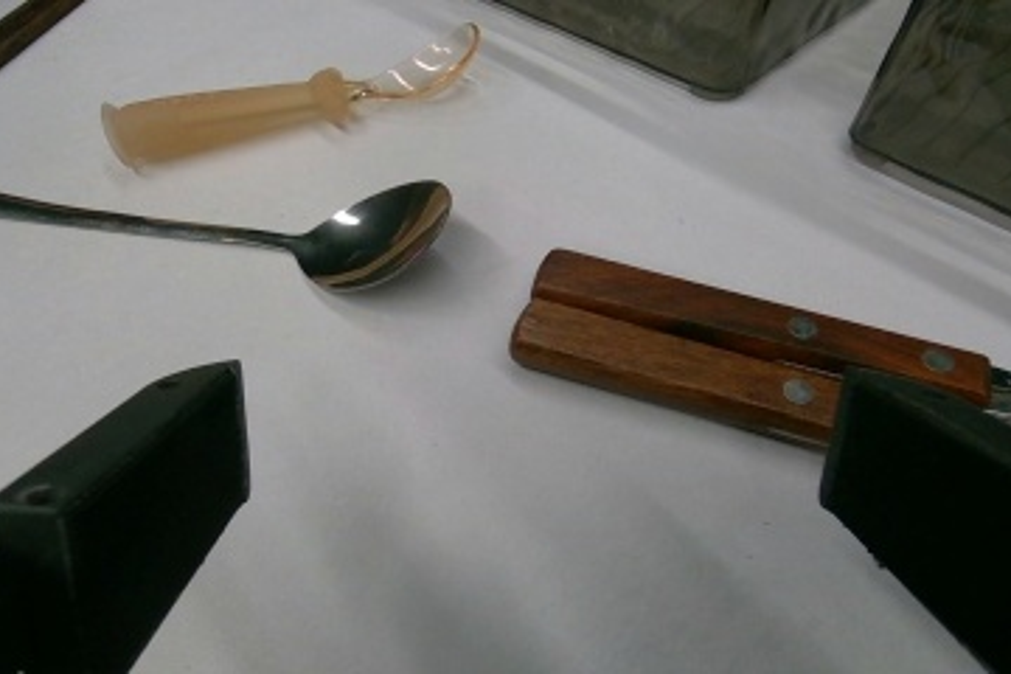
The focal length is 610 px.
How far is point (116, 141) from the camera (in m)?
0.20
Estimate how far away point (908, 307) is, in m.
0.14
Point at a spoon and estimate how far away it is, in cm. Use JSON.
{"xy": [158, 130], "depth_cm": 19.8}
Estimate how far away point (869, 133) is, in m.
0.17
